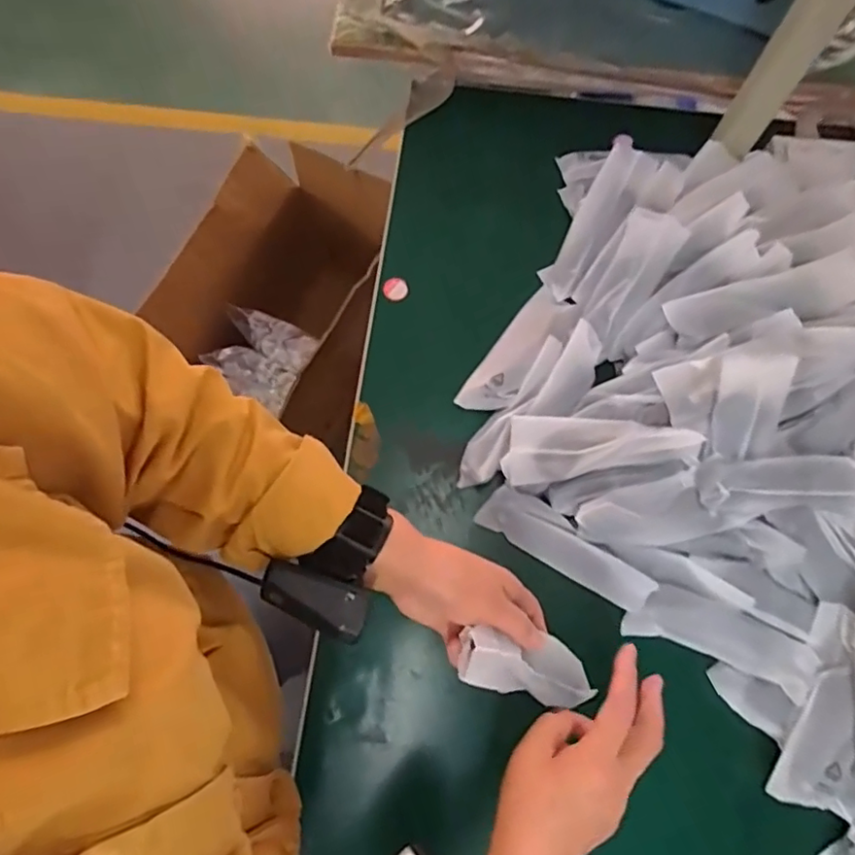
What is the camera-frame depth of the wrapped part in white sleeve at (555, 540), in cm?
50.5
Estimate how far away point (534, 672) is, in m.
0.412
